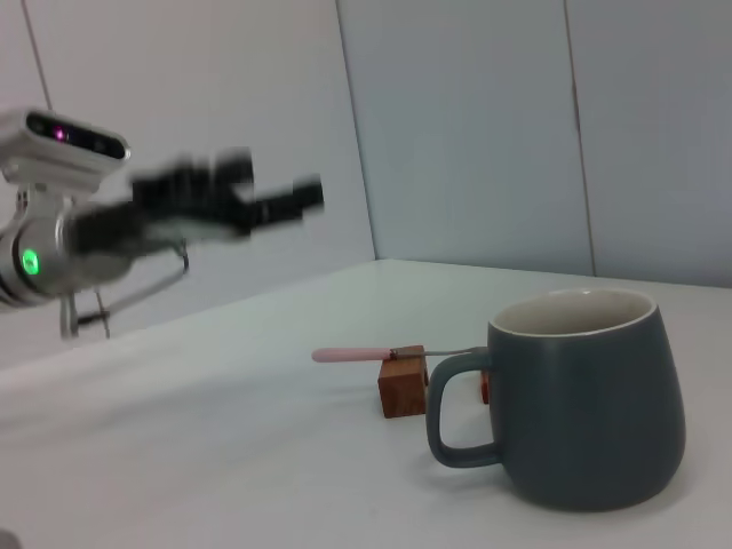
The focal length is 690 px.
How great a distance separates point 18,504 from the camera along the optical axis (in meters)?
0.438

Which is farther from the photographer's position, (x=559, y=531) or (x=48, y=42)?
(x=48, y=42)

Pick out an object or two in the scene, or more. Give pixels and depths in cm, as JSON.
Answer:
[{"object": "spoon", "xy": [383, 353], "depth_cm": 49.9}, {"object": "cup", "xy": [589, 395], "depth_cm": 31.0}]

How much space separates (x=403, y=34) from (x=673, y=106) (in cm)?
37.7

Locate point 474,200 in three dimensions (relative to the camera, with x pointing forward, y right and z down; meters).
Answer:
(0.880, 0.128, -0.096)

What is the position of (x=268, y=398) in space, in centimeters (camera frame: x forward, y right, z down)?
(55.1, -8.4, 9.8)

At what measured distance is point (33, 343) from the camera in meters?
0.806

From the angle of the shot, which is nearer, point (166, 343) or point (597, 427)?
point (597, 427)

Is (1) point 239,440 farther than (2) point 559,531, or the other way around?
(1) point 239,440

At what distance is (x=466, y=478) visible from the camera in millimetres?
377

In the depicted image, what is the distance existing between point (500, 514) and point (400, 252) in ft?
2.289

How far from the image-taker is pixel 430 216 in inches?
37.37

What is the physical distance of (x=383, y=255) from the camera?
105.2cm

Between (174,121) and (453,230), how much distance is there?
38.1cm

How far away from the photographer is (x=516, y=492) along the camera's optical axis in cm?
35.5

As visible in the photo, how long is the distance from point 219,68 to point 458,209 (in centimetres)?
35.5

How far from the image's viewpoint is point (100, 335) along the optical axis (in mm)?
844

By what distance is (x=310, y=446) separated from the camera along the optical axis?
1.473 ft
